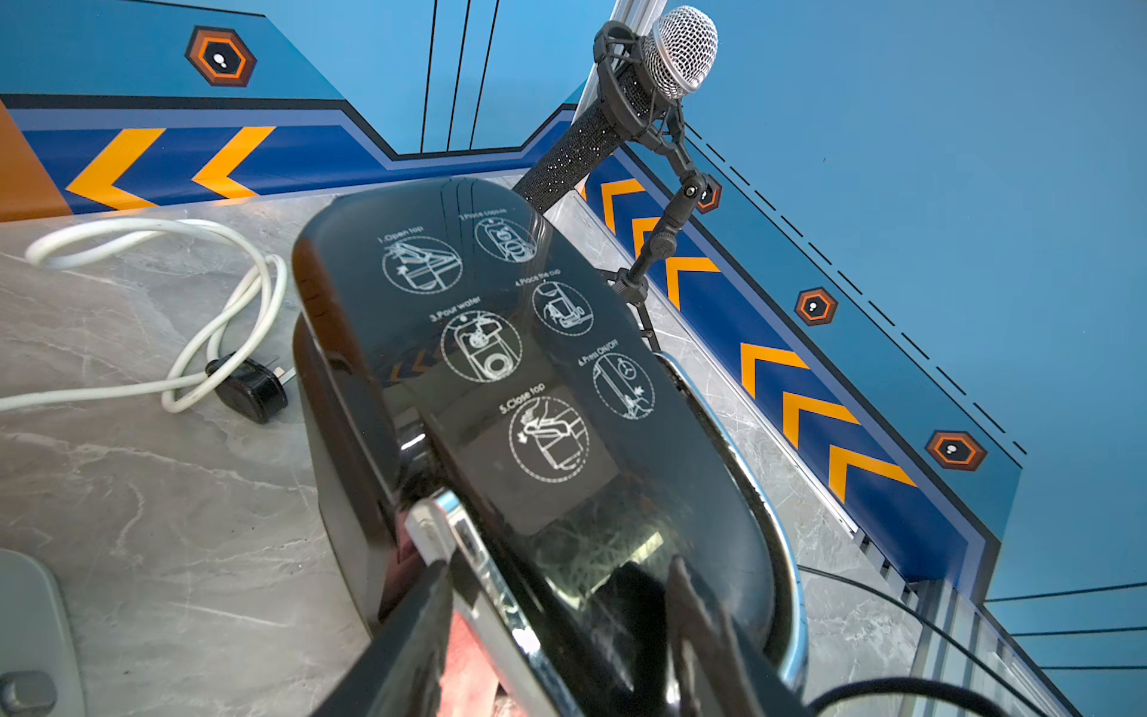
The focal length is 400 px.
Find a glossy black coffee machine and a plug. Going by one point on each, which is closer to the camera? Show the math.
Glossy black coffee machine: pixel (523, 454), depth: about 10.3 cm
Plug: pixel (252, 392), depth: about 27.1 cm
Comparison: 10.3 < 27.1
Closer: glossy black coffee machine
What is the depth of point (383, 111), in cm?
45.3
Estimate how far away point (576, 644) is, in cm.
8.5
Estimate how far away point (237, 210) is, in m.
0.39
